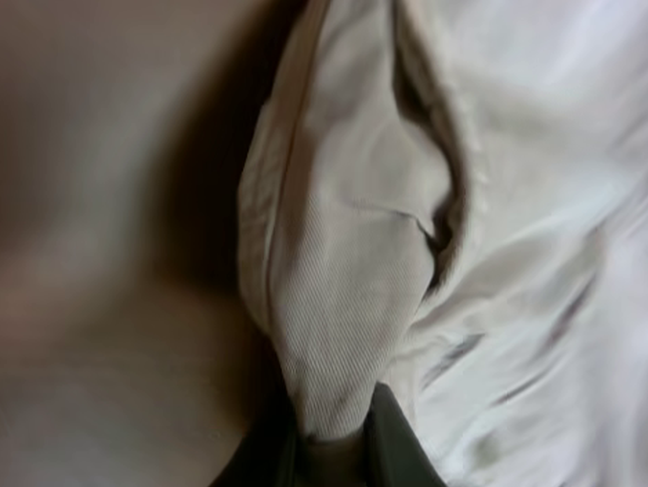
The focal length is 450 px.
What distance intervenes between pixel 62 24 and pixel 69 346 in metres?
0.097

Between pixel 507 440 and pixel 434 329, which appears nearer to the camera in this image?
pixel 434 329

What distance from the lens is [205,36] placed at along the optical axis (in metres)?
0.154

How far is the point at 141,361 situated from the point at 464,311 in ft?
0.529

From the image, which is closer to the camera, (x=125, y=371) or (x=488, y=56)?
(x=125, y=371)

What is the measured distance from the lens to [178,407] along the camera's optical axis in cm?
16.0

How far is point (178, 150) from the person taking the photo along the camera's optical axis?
152 mm

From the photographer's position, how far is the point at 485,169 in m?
0.237

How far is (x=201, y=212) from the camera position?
15.8 cm

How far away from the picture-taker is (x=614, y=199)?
1.019 ft

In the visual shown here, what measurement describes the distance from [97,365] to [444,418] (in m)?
0.176

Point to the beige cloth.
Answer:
(344, 271)

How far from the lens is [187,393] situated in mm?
161

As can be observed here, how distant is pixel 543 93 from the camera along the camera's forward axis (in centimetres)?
26.2

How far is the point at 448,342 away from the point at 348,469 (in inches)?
6.48

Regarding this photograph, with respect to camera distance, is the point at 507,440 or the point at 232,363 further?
the point at 507,440

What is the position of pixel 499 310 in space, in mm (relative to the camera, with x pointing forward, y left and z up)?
(252, -100, -38)

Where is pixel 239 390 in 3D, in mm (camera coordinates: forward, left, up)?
(172, 32, -56)
